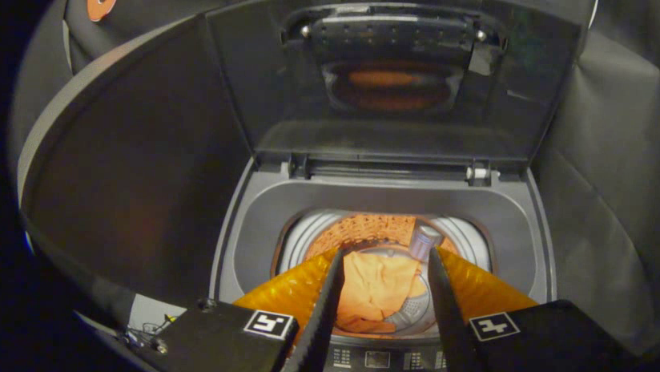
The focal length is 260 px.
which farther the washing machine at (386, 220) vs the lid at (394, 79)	The washing machine.
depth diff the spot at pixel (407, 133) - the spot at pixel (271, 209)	-7.7 cm.
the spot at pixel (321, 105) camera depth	24.9 cm.
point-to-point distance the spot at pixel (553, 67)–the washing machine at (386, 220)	29.7 cm.
